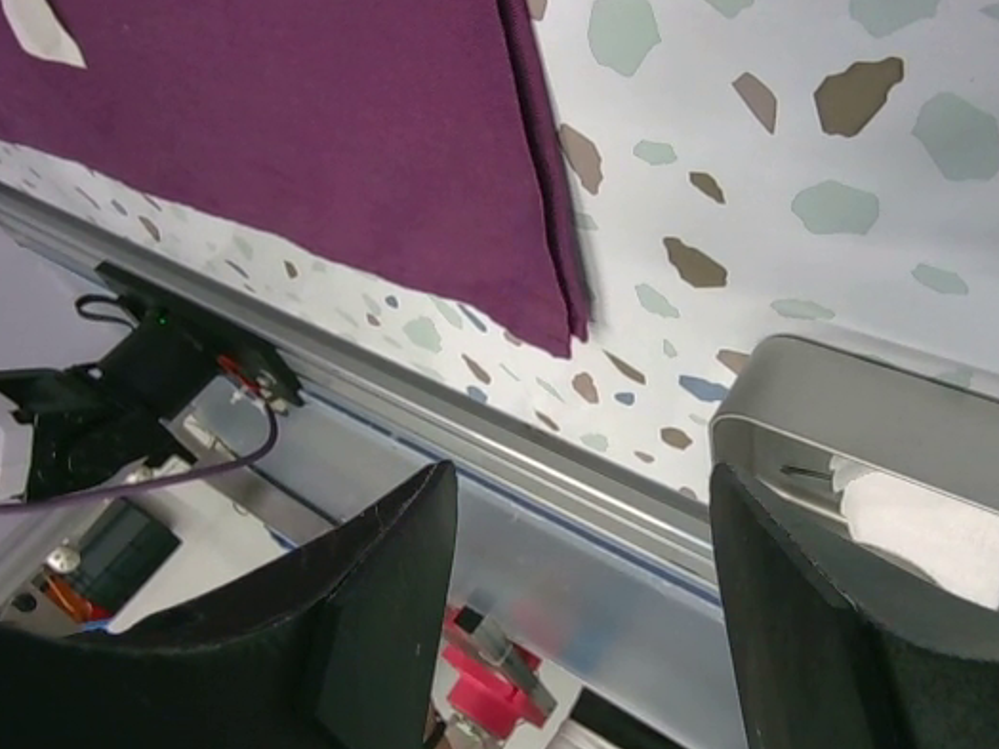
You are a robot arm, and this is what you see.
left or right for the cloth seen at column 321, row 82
Left

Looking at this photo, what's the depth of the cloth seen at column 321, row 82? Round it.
Approx. 22 centimeters

